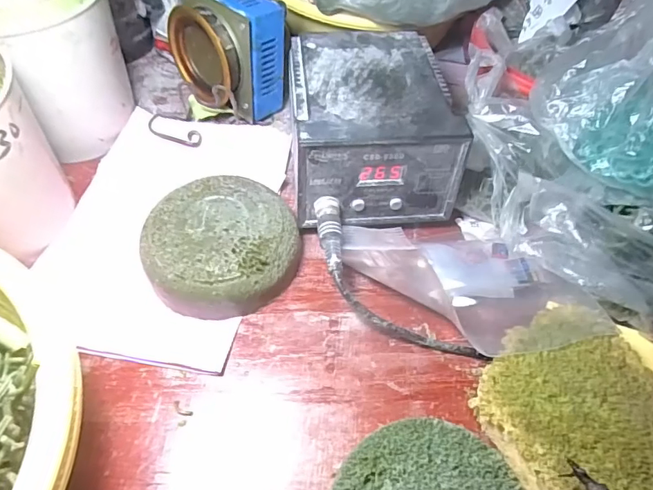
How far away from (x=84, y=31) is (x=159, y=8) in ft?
0.38

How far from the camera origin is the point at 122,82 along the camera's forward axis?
394 millimetres

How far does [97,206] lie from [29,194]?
0.06 m

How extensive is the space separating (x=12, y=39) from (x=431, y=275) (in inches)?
12.13

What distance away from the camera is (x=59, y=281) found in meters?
0.33

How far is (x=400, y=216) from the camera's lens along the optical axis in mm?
354

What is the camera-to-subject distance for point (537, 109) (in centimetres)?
32.9

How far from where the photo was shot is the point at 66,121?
0.36 m

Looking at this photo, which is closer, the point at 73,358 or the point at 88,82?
the point at 73,358

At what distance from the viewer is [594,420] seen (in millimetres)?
244

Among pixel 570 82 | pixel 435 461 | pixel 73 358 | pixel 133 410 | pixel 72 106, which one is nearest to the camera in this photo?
pixel 73 358

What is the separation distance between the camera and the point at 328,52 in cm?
35.8

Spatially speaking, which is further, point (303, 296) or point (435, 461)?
point (303, 296)

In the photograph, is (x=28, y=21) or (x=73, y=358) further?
(x=28, y=21)

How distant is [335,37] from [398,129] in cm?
12.2

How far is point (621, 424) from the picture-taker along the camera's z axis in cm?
24.3

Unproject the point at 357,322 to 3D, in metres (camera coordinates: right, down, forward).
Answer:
(0.022, 0.053, 0.325)

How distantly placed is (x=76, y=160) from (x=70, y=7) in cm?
12.0

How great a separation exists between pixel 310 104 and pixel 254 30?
0.10m

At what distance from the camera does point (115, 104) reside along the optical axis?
1.266 feet

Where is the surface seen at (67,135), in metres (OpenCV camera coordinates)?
(-0.197, -0.083, 0.369)

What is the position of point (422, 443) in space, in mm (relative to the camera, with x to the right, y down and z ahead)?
(53, 110, 260)

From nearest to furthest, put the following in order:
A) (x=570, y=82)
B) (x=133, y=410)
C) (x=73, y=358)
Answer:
(x=73, y=358) < (x=133, y=410) < (x=570, y=82)
